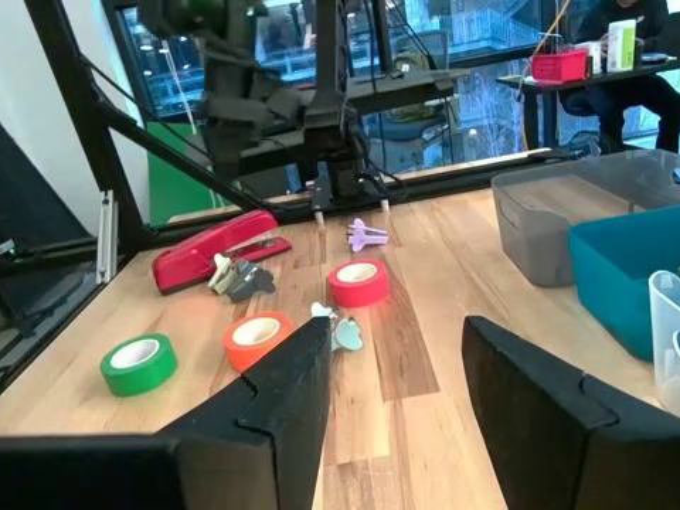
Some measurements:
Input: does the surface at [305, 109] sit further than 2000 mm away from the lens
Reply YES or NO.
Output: NO
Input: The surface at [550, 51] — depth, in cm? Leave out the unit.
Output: 240.1
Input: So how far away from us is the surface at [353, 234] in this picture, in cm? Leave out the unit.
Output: 62.7
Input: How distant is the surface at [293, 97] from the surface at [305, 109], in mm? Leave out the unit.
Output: 76
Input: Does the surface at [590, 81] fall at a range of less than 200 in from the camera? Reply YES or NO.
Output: YES
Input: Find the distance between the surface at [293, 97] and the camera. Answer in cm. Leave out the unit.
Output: 60.6
